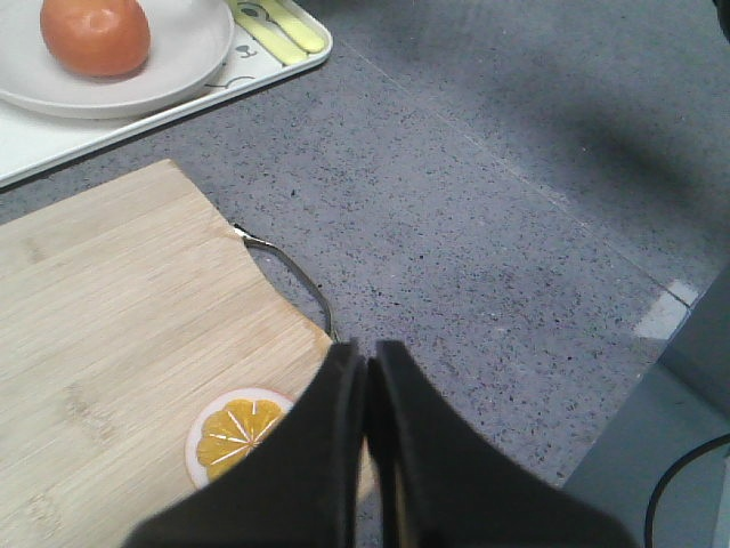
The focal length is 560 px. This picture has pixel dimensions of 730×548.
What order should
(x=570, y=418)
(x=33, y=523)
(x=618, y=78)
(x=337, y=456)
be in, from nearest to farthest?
(x=337, y=456), (x=33, y=523), (x=570, y=418), (x=618, y=78)

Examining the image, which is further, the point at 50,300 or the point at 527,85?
the point at 527,85

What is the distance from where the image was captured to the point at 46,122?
388mm

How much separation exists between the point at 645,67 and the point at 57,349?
22.49 inches

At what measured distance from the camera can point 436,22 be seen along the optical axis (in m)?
0.558

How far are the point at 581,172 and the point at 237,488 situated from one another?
443 mm

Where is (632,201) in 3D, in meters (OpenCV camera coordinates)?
(0.211, -0.037, 0.446)

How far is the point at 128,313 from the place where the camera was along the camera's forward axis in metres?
0.302

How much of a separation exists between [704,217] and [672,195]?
1.13 inches

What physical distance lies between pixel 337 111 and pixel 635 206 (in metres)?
0.248

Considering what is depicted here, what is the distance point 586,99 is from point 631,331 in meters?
0.246

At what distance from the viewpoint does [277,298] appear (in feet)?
1.054

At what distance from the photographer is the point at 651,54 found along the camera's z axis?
1.926ft

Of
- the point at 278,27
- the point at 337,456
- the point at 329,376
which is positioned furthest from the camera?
the point at 278,27

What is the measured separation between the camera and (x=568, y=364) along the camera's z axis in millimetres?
346

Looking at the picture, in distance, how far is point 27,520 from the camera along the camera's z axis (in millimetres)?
238

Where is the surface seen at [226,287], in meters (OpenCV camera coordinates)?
(-0.080, 0.022, 0.320)

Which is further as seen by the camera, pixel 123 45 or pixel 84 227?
pixel 123 45

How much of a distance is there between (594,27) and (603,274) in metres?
0.336

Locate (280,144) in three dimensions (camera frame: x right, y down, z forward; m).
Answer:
(-0.065, -0.078, 0.420)

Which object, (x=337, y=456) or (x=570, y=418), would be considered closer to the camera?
(x=337, y=456)

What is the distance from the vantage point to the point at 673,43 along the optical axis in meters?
0.608

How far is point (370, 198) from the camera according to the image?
0.403 metres
